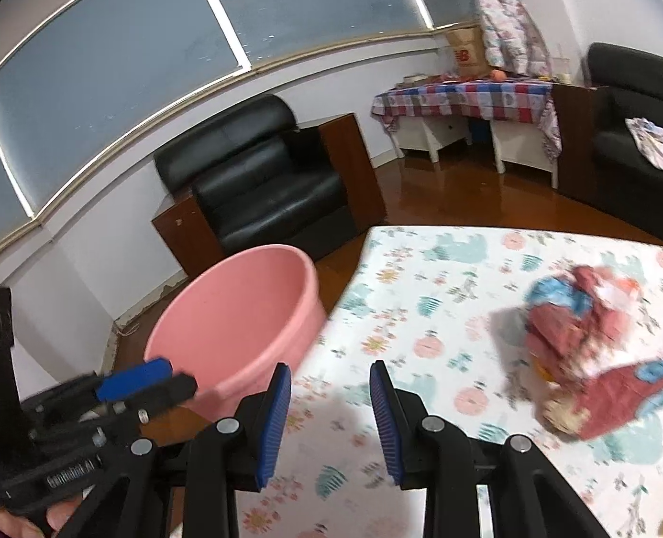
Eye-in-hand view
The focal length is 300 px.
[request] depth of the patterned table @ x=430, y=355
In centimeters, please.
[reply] Estimated at 21.0 cm.
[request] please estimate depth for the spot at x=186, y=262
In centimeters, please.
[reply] Around 102.7 cm.
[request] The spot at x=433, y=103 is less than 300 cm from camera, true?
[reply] Yes.
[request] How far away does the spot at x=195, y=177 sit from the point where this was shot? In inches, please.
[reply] I'd say 54.2 in.
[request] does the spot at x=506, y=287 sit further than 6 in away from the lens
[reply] Yes.
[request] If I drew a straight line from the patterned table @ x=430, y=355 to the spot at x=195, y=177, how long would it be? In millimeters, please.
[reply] ~1512 mm
